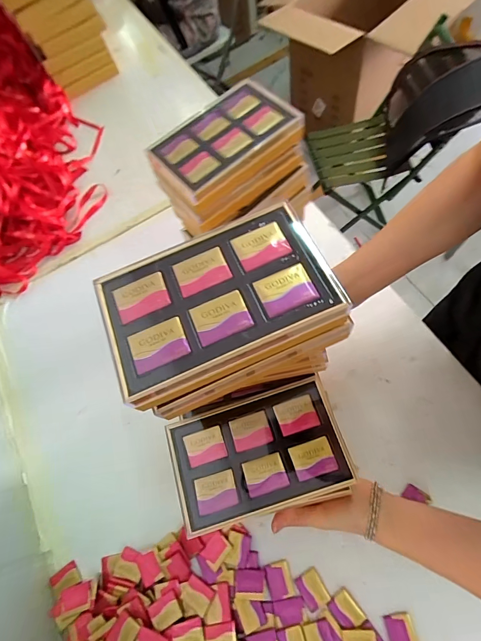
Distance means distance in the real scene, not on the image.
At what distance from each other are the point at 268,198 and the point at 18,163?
684 millimetres

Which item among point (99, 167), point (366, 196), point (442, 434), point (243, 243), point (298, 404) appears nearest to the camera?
point (243, 243)

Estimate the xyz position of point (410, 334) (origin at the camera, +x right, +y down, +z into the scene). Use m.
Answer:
(0.278, 0.024, 0.552)

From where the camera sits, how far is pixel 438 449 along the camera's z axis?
505mm

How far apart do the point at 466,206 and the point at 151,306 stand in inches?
13.01

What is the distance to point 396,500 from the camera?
0.353 meters

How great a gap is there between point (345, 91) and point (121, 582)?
6.026 ft

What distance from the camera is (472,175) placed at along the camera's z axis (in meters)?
0.330

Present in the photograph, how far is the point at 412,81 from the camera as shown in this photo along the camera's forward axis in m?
1.066

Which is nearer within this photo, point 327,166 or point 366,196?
point 327,166

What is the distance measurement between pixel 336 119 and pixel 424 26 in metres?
0.430

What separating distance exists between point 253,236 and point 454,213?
0.778 feet

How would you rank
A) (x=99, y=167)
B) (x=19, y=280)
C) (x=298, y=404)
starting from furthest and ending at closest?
(x=99, y=167)
(x=19, y=280)
(x=298, y=404)

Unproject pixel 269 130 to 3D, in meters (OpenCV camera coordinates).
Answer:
(0.035, -0.229, 0.406)

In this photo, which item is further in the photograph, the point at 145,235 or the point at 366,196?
the point at 366,196

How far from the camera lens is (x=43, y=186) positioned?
0.791 meters

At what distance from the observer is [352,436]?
52.2 centimetres

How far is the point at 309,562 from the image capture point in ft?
1.528

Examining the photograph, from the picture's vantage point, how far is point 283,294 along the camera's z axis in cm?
23.9

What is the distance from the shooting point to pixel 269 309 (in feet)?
0.777

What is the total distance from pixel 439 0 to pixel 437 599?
5.948ft

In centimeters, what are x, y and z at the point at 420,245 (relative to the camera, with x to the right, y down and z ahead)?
(20.2, -8.4, 37.8)
